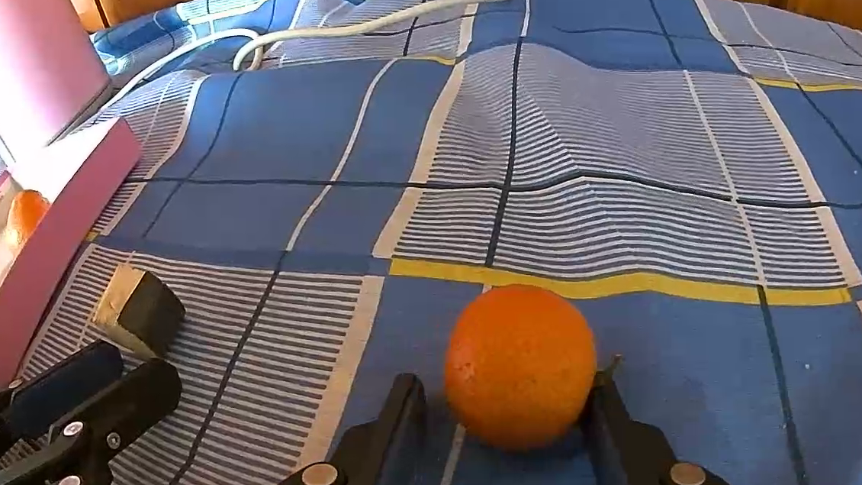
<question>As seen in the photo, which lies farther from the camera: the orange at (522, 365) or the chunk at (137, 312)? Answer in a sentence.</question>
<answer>Seen from the camera, of the orange at (522, 365) and the chunk at (137, 312) the further one is the chunk.</answer>
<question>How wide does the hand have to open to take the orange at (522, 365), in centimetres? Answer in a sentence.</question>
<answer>The orange at (522, 365) is roughly 3.4 cm across.</answer>
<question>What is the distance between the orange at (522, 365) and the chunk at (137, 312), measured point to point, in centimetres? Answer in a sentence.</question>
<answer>The Euclidean distance from the orange at (522, 365) to the chunk at (137, 312) measures 12.7 cm.</answer>
